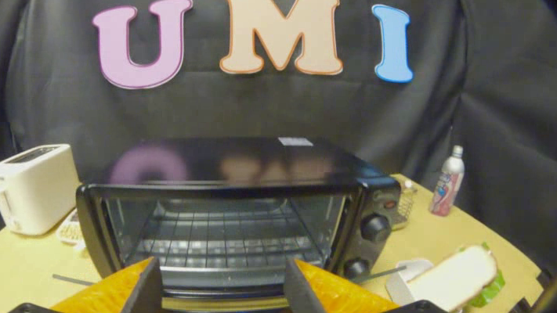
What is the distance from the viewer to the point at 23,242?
270mm

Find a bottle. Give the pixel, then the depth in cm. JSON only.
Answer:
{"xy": [447, 181], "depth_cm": 52.4}

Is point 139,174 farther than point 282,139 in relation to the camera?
No

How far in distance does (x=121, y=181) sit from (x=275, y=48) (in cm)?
59.1

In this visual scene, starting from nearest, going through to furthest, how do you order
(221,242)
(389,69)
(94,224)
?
(94,224)
(221,242)
(389,69)

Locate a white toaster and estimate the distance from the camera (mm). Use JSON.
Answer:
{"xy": [31, 187], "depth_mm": 286}

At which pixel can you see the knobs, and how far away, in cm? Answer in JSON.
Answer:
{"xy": [374, 228], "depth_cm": 24.5}

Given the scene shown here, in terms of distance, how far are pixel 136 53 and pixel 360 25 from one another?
66.0 centimetres

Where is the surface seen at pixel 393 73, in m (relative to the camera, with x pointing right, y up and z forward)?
(0.391, 0.309, 0.747)

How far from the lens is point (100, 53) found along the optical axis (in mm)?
526

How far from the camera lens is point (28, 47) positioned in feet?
1.42

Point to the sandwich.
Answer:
[458, 278]

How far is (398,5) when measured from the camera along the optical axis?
0.67 meters

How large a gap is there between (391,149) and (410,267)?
1.946 ft

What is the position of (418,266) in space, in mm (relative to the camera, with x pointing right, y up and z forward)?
(221, -181, 311)

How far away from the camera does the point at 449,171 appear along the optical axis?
52.3 centimetres

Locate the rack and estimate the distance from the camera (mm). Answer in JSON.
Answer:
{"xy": [223, 239], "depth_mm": 347}

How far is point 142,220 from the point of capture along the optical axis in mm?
297

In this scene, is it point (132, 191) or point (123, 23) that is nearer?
point (132, 191)

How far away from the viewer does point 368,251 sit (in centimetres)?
26.8

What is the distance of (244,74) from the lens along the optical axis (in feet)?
2.13

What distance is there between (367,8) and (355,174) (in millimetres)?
719
